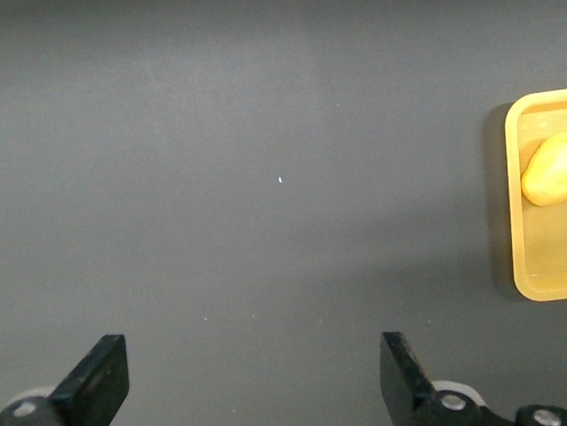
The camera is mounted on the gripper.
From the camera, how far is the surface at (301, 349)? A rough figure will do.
61 centimetres
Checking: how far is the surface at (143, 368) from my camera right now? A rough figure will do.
62 centimetres
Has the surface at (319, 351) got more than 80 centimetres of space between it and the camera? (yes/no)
no
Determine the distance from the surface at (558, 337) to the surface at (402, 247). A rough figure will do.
25 centimetres
